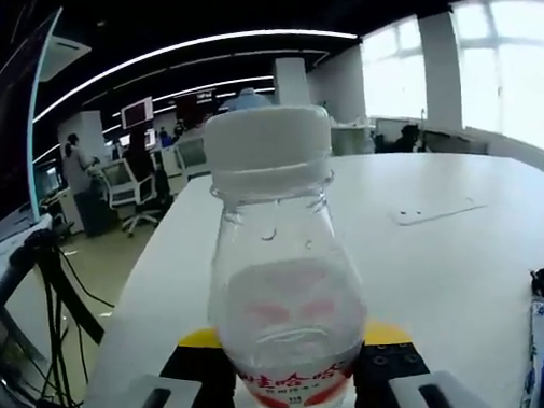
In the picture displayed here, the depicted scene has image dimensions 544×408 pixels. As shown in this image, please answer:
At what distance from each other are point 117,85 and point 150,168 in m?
3.423

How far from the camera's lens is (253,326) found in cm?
6.0

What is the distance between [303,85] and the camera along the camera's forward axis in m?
5.095

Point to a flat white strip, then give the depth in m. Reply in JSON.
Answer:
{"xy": [434, 214], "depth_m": 0.353}

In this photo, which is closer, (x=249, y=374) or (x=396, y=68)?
(x=249, y=374)

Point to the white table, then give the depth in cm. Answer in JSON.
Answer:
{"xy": [438, 247], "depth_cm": 26.3}

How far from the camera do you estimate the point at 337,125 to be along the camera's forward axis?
3.231 meters

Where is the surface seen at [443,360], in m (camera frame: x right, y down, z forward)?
(0.143, 0.127, 0.115)

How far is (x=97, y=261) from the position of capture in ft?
6.401

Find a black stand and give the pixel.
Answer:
[80, 304]

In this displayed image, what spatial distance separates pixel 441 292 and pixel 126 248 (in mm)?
2706

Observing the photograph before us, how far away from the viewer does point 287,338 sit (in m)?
0.058

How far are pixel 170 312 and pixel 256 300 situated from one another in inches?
8.61

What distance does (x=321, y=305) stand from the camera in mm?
60

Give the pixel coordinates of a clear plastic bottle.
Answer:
(283, 289)

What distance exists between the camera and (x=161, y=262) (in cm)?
32.4

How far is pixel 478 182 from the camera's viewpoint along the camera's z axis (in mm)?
510

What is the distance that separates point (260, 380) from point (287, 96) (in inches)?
227.05

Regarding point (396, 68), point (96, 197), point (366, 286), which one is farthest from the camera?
point (396, 68)

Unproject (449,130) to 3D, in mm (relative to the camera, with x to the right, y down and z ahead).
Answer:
(2171, -1000, 2103)

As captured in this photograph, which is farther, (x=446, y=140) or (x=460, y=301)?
(x=446, y=140)
